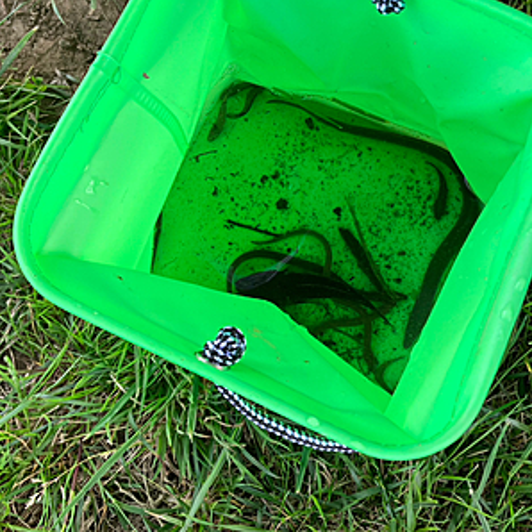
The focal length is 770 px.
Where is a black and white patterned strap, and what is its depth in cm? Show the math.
Pixel: (229, 357)
Opposite edges: (207, 341), (331, 452)
Apparent size = √((331 − 207)² + (452 − 341)²) = 166 px
Actual size ≈ 8.1 cm
Distance from the camera = focal length × actual size / apparent size = 770 × 8.1 / 166 = 37.6 cm
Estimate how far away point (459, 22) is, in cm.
40.1
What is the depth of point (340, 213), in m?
0.555
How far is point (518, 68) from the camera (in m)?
0.404
